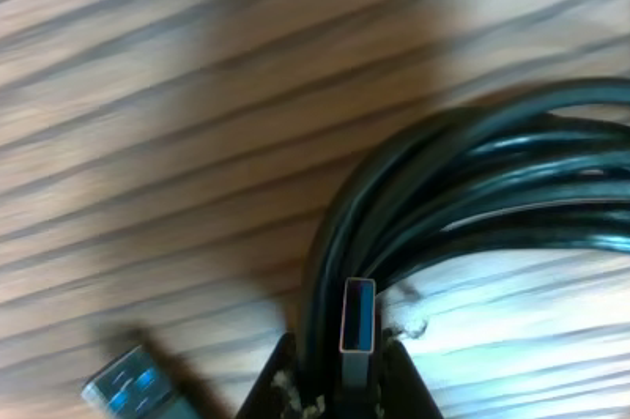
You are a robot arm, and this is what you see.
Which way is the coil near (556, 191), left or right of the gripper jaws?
Right.
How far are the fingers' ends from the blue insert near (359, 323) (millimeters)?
23 millimeters.
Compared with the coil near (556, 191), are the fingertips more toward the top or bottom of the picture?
Bottom.
